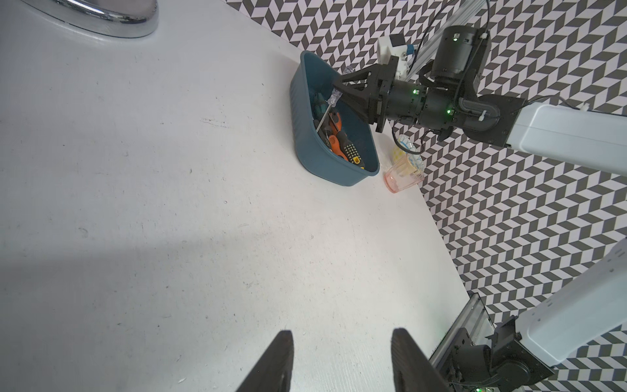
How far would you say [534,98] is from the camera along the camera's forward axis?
0.581 metres

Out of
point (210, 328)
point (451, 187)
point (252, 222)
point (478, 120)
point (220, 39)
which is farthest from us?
point (451, 187)

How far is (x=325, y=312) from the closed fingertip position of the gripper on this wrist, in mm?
214

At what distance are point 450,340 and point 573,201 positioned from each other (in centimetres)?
45.1

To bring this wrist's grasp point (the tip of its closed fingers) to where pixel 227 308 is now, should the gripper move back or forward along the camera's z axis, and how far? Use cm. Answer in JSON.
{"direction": "forward", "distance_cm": 12.2}

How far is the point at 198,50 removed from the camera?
1.122 feet

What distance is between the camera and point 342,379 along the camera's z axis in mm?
267

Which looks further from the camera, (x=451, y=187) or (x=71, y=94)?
(x=451, y=187)

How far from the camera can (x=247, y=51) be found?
422mm

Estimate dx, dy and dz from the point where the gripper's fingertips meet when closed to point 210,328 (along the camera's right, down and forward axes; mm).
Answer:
(-108, 55, 106)

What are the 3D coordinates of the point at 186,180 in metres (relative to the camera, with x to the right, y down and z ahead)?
(-0.157, -0.026, 0.244)

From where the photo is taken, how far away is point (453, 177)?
71.0cm

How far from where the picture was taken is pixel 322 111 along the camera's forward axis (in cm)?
44.9

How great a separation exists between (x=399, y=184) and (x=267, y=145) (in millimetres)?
346

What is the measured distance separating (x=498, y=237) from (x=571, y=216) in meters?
0.156

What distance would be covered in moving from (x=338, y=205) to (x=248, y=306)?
0.746 feet

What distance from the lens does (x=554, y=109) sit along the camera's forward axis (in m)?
0.274

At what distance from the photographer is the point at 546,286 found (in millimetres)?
572

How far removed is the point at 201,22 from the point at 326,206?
36.7cm

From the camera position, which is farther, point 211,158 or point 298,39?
point 298,39

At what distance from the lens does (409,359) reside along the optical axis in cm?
7.1

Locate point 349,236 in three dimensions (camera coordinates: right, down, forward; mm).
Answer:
(40, 52, 390)

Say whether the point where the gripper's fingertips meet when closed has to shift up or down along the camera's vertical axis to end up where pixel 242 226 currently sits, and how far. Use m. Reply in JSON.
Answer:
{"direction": "up", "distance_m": 0.026}

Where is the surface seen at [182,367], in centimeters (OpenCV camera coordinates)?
(-11.8, 12.3, 17.8)

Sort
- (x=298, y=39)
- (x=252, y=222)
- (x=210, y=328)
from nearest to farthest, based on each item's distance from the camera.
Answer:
(x=210, y=328) → (x=252, y=222) → (x=298, y=39)

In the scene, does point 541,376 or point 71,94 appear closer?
point 71,94

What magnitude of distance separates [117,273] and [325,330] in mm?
220
